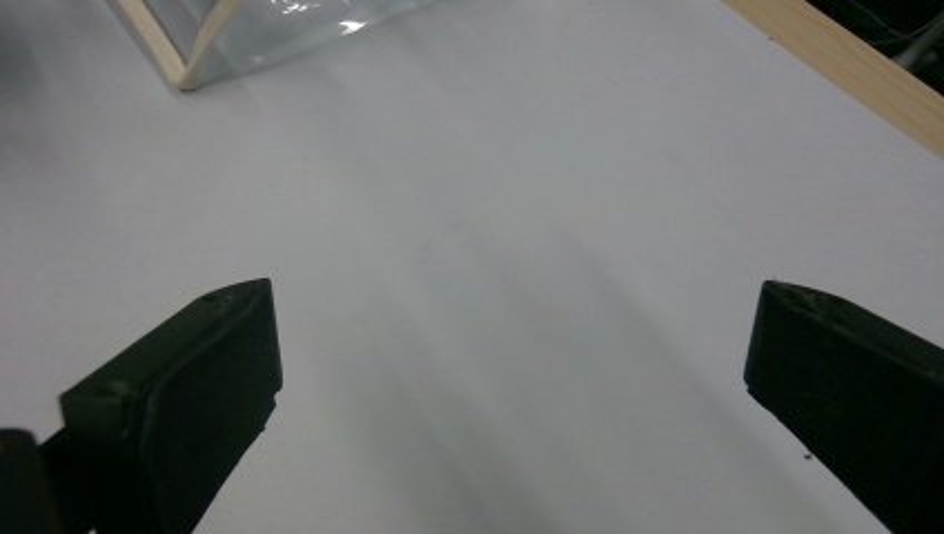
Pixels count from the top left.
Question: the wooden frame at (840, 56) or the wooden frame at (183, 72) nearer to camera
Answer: The wooden frame at (183, 72)

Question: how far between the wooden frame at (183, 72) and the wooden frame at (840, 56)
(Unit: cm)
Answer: 42.5 centimetres

